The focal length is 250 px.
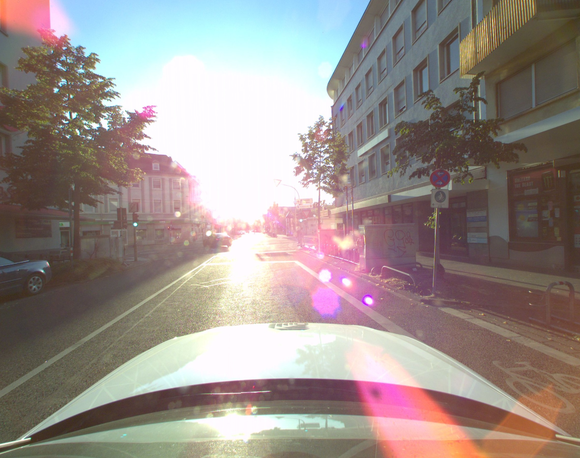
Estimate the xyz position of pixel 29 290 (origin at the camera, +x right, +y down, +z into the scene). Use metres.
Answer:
(-7.25, 1.67, 6.66)

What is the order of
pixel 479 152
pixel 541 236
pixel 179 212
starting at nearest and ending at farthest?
pixel 479 152
pixel 541 236
pixel 179 212

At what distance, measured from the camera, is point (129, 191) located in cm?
3660

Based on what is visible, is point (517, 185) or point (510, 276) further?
point (517, 185)

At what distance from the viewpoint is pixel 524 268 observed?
7.88 m

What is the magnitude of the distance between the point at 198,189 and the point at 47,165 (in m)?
41.9

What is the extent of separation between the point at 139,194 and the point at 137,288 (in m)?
36.3

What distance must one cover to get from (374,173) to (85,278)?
17.7m

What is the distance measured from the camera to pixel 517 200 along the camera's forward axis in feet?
28.1

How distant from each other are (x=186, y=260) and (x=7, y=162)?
325 inches

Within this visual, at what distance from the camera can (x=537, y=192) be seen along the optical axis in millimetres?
7964

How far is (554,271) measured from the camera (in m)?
7.34

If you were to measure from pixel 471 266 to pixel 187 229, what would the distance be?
39.9 m

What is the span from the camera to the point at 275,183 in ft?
71.3

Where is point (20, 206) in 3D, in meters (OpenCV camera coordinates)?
(-12.63, -1.05, 11.23)

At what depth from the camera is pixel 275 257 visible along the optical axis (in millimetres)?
14483

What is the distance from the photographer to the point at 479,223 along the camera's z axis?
987 cm

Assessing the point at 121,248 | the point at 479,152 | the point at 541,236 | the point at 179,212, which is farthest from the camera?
the point at 179,212

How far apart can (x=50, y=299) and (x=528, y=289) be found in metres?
11.7

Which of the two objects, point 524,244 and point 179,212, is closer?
point 524,244

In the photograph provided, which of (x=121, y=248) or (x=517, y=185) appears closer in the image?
(x=517, y=185)

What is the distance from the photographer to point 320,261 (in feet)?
40.7

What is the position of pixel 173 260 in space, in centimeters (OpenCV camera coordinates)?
(-697, 187, 1453)
